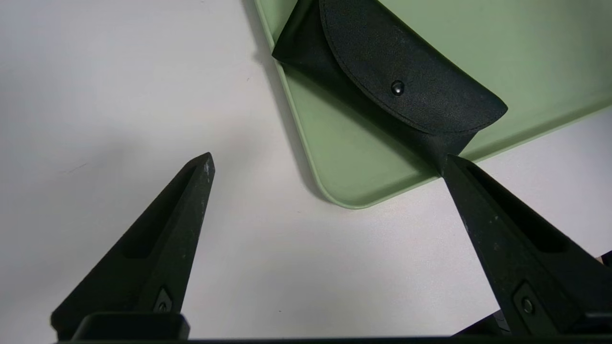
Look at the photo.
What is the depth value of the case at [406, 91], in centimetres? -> The depth is 20.9 centimetres.
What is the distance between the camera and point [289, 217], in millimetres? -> 235 millimetres from the camera.
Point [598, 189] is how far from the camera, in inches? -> Somewhere near 12.0 inches.
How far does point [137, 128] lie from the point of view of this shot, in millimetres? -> That's 210 millimetres.
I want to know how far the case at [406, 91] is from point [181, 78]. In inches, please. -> Somewhere around 6.2 inches.
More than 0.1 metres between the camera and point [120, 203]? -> Yes.
